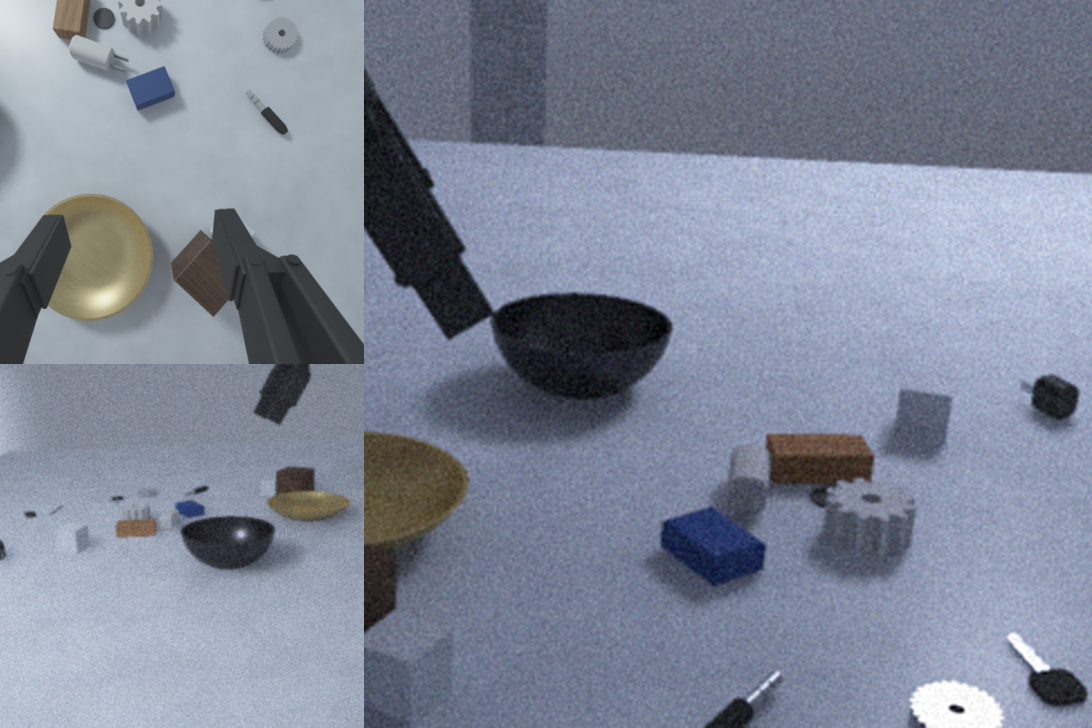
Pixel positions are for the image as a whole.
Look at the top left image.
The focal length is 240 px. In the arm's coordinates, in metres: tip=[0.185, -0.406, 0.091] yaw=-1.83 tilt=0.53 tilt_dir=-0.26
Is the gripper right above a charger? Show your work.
Charger: at (94, 54)
Spot straight below the gripper: (150, 202)
Gap right in the image: about -0.055 m
Gap up in the image: about 0.165 m
Image right, in the arm's axes = (cos(yaw), sin(yaw)) = (cos(-1.83), sin(-1.83)) = (-0.256, -0.967)
Image up, in the arm's axes = (-sin(yaw), cos(yaw)) = (0.967, -0.256)
Move = gap right * image right + gap up * image up = -0.055 * (-0.256, -0.967) + 0.165 * (0.967, -0.256) = (0.174, 0.011) m
New position = tip + move = (0.185, -0.406) + (0.174, 0.011) = (0.359, -0.395) m
Length of the move = sqrt(0.174^2 + 0.011^2) = 0.174 m
Lined up (within 0.02 m)? 0.174 >= 0.02, so no
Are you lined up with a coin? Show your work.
Coin: at (103, 18)
Spot straight below the gripper: (150, 202)
Gap right in the image: about -0.048 m
Gap up in the image: about 0.220 m
Image right, in the arm's axes = (cos(yaw), sin(yaw)) = (cos(-1.83), sin(-1.83)) = (-0.256, -0.967)
Image up, in the arm's axes = (-sin(yaw), cos(yaw)) = (0.967, -0.256)
Move = gap right * image right + gap up * image up = -0.048 * (-0.256, -0.967) + 0.220 * (0.967, -0.256) = (0.225, -0.010) m
New position = tip + move = (0.185, -0.406) + (0.225, -0.010) = (0.410, -0.416) m
Length of the move = sqrt(0.225^2 + (-0.010)^2) = 0.225 m
Lined up (within 0.02 m)? 0.225 >= 0.02, so no
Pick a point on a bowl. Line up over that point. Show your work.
Bowl: at (101, 257)
Spot straight below the gripper: (150, 202)
Gap right in the image: about -0.055 m
Gap up in the image: about -0.060 m
Image right, in the arm's axes = (cos(yaw), sin(yaw)) = (cos(-1.83), sin(-1.83)) = (-0.256, -0.967)
Image up, in the arm's axes = (-sin(yaw), cos(yaw)) = (0.967, -0.256)
Move = gap right * image right + gap up * image up = -0.055 * (-0.256, -0.967) + (-0.060) * (0.967, -0.256) = (-0.044, 0.069) m
New position = tip + move = (0.185, -0.406) + (-0.044, 0.069) = (0.141, -0.337) m
Length of the move = sqrt((-0.044)^2 + 0.069^2) = 0.082 m
Lined up before moving (within 0.02 m)? 0.082 >= 0.02, so no
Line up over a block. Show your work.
Block: at (200, 274)
Spot straight below the gripper: (150, 202)
Gap right in the image: about 0.048 m
Gap up in the image: about -0.064 m
Image right, in the arm's axes = (cos(yaw), sin(yaw)) = (cos(-1.83), sin(-1.83)) = (-0.256, -0.967)
Image up, in the arm's axes = (-sin(yaw), cos(yaw)) = (0.967, -0.256)
Move = gap right * image right + gap up * image up = 0.048 * (-0.256, -0.967) + (-0.064) * (0.967, -0.256) = (-0.074, -0.030) m
New position = tip + move = (0.185, -0.406) + (-0.074, -0.030) = (0.111, -0.436) m
Length of the move = sqrt((-0.074)^2 + (-0.030)^2) = 0.080 m
Lined up before moving (within 0.02 m)? 0.080 >= 0.02, so no
